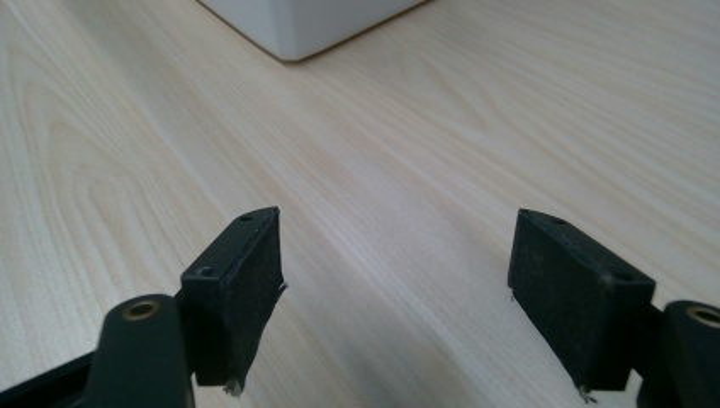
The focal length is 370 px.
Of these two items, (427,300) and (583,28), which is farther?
(583,28)

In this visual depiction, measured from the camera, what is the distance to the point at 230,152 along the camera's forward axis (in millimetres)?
180

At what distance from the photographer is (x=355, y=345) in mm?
130

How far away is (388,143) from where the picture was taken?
185 millimetres

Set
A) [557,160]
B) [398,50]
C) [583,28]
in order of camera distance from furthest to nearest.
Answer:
[583,28] > [398,50] > [557,160]

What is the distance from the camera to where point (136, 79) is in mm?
210

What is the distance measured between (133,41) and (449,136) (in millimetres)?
204

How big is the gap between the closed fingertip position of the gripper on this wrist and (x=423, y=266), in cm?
4.3

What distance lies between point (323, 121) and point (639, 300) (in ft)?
0.514

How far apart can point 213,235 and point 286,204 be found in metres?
0.033

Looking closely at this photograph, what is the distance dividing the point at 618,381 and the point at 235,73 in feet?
0.713

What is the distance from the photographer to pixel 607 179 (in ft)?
0.575

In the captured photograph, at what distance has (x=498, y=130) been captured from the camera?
7.60 inches

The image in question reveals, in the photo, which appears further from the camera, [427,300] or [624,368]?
[427,300]

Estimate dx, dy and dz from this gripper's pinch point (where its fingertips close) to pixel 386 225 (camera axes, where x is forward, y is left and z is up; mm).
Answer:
(46, -3, -3)

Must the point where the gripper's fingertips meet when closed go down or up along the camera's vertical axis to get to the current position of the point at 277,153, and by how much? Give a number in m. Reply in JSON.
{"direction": "up", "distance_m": 0.031}

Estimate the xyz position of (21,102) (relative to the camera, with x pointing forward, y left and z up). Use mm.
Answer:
(197, 181, 54)

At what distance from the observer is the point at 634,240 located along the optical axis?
6.17 inches

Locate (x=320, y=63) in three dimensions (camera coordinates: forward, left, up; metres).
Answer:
(0.221, 0.024, 0.084)

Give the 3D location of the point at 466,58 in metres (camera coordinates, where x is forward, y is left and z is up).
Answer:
(0.228, -0.066, 0.090)

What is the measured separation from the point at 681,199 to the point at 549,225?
13.3cm

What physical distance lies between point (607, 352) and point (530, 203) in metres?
0.106

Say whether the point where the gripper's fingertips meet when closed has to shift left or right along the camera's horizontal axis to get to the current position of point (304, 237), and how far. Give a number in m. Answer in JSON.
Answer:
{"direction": "left", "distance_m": 0.032}

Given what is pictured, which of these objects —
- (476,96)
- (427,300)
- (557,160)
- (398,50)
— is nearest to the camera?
(427,300)

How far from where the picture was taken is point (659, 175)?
17.7 cm

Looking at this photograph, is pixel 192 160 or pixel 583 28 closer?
pixel 192 160

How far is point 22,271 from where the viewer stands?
5.63 inches
